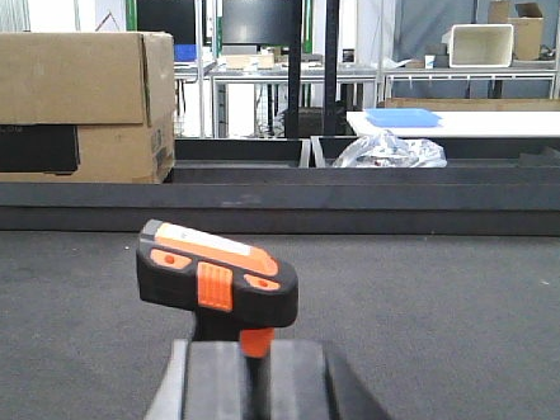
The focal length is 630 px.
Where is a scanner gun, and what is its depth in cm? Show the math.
Location: (215, 274)
Endpoints: (137, 269), (296, 313)
Span in pixels = √((296 - 137)² + (313 - 269)²) = 165 px
Real span ≈ 10.1 cm
Distance from the camera = focal length × real span / span in pixels = 630 × 10.1 / 165 = 38.6 cm
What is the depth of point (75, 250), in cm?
88.6
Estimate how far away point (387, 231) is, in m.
0.934
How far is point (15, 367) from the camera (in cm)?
59.5
